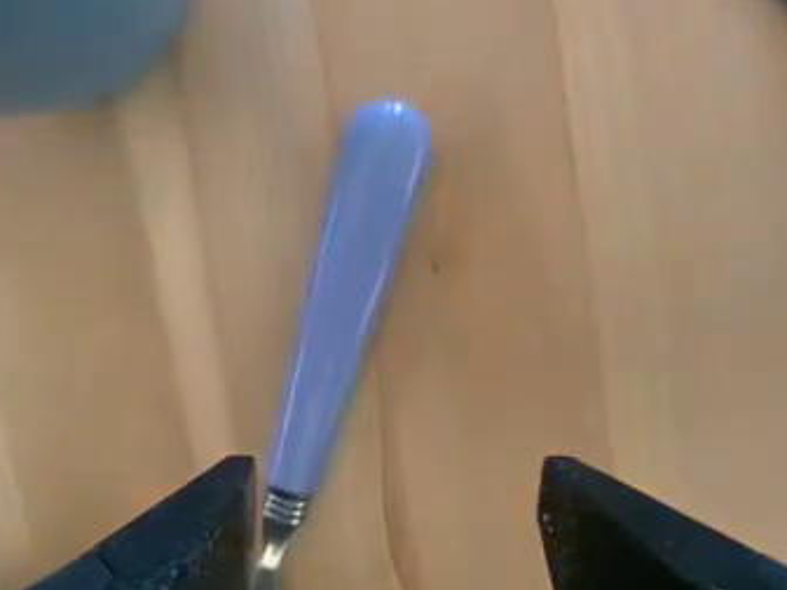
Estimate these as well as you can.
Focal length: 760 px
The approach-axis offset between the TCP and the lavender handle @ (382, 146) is 2.7 in.
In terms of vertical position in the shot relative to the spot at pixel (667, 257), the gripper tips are further down.
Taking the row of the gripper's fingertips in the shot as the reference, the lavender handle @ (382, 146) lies above it.
